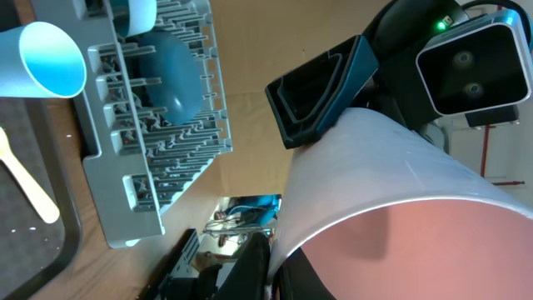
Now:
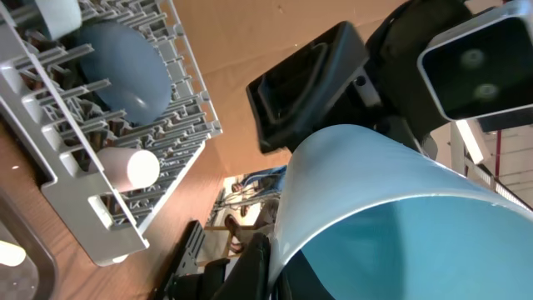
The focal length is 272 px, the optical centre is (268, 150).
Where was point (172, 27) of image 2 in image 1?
[208, 48]
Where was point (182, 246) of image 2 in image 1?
[179, 250]
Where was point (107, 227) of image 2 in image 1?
[131, 207]
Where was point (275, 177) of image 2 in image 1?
[260, 210]
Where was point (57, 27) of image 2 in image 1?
[136, 27]
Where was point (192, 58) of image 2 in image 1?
[220, 78]
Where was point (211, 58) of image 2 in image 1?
[233, 83]
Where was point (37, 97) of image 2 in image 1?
[107, 79]
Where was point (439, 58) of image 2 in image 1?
moved
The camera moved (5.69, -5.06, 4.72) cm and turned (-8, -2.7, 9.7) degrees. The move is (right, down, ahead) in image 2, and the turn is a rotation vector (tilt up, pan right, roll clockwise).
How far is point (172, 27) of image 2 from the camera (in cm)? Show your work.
Same point in image 1: (208, 48)
Lens distortion: small
Corrected for the turn = (208, 48) rotated by (8, 2.7, -9.7) degrees = (198, 15)
Parallax in x = 198 - 172 = 26 px
Pixels from centre = 198 - 268 = -70 px
Depth = (focal length · move right - pixels from centre · move ahead) / parallax = (272 · 5.69 - (-70) · 4.72) / 26 = (1547.68 - (-330.4)) / 26 = 1878.08 / 26 = 72.2 cm
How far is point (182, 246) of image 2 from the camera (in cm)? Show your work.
Same point in image 1: (179, 250)
Lens distortion: small
Corrected for the turn = (179, 250) rotated by (8, 2.7, -9.7) degrees = (210, 219)
Parallax in x = 210 - 182 = 28 px
Pixels from centre = 210 - 268 = -58 px
Depth = (focal length · move right - pixels from centre · move ahead) / parallax = (272 · 5.69 - (-58) · 4.72) / 28 = (1547.68 - (-273.76)) / 28 = 1821.44 / 28 = 65.1 cm
